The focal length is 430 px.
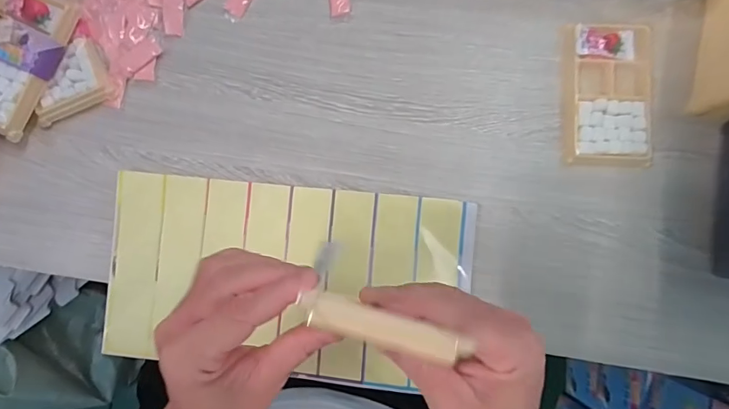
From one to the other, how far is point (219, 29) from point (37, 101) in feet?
0.604

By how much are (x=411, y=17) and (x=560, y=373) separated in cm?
96.4

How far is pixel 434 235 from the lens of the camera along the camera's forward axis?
0.403 meters

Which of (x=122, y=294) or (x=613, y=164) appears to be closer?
(x=122, y=294)

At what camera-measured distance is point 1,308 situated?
24.88 inches

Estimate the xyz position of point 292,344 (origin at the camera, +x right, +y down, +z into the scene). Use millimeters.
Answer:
(-41, 78, 234)

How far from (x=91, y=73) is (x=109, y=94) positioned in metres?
0.025

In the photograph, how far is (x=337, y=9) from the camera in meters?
0.417

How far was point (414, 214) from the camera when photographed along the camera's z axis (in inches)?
15.87

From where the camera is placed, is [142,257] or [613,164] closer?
[142,257]

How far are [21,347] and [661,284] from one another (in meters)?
1.121

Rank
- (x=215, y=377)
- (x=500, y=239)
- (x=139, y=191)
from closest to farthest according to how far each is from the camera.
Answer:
(x=215, y=377) → (x=139, y=191) → (x=500, y=239)

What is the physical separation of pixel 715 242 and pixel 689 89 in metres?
0.143

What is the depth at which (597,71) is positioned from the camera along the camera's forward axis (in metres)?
0.424

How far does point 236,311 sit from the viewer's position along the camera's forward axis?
21.6cm

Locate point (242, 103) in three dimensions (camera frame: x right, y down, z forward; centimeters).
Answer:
(-12.1, -10.0, 40.3)

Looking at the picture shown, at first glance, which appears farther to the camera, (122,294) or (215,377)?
(122,294)

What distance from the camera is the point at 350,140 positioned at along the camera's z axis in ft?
1.349

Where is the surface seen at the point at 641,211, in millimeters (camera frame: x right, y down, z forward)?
(255, 6, 432)

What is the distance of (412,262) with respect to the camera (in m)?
0.398

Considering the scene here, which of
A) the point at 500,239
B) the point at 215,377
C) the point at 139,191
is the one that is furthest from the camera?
the point at 500,239

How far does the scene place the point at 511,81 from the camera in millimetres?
430

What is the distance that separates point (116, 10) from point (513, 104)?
1.311 feet
